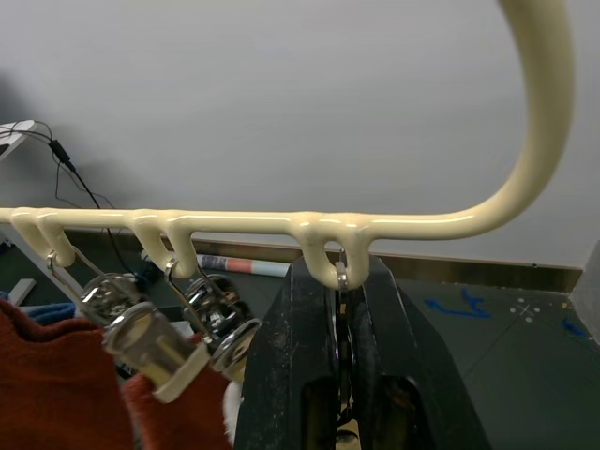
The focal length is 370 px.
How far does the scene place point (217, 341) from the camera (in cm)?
11.1

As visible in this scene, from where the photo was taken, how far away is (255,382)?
6.0 centimetres

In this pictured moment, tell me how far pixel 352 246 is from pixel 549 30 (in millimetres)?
46

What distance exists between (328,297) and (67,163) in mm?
1028

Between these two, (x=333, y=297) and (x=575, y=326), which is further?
(x=575, y=326)

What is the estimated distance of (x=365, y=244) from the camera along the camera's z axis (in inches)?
2.74

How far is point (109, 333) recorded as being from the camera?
10.1 centimetres

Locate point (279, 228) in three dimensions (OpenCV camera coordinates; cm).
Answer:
(-0.4, 0.1, 7.7)

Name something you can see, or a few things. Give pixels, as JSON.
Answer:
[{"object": "metal clip", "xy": [343, 337]}]

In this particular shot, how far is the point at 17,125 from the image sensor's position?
902 mm

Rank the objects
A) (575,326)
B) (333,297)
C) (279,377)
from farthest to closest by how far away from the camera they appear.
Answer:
(575,326) > (333,297) > (279,377)

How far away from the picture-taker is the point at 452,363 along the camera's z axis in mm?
63

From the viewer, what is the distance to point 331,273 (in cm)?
7.6

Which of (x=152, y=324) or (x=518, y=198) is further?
(x=152, y=324)

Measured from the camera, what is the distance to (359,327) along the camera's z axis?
0.226ft

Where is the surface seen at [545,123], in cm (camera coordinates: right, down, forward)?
(4.2, -1.7, 6.2)

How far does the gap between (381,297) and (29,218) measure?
3.81 inches
